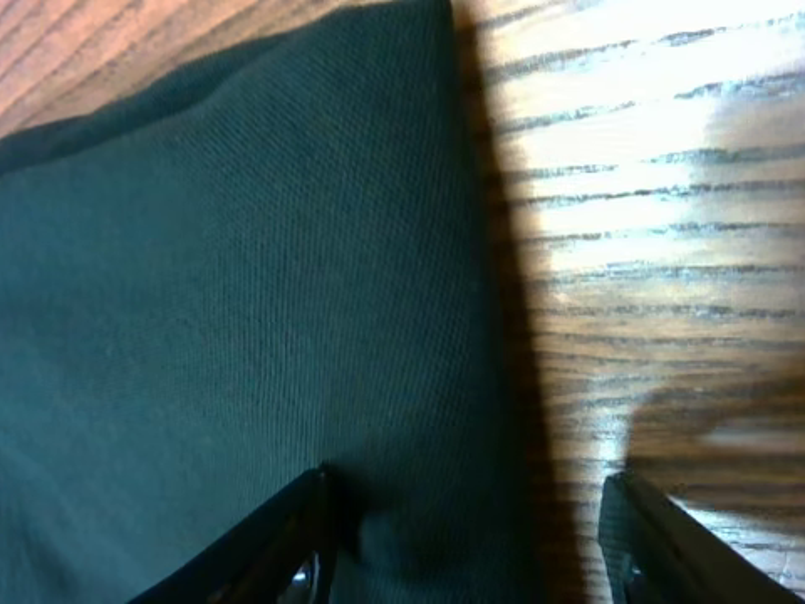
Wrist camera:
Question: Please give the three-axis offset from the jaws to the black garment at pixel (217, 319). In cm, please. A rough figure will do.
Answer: left 5 centimeters; up 3 centimeters; forward 2 centimeters

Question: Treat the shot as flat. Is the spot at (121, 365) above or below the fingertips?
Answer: above

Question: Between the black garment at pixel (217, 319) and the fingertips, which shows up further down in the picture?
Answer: the fingertips

